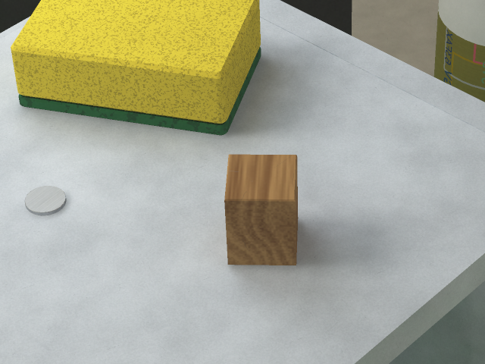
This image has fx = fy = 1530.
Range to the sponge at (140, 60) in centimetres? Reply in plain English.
From the viewpoint of this photo, the sponge at (140, 60) is 69.7 centimeters away.
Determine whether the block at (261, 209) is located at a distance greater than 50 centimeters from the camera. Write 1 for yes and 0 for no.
1
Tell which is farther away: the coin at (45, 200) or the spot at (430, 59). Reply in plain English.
Comparing how far the coin at (45, 200) and the spot at (430, 59) are from the camera, the farther is the spot at (430, 59).
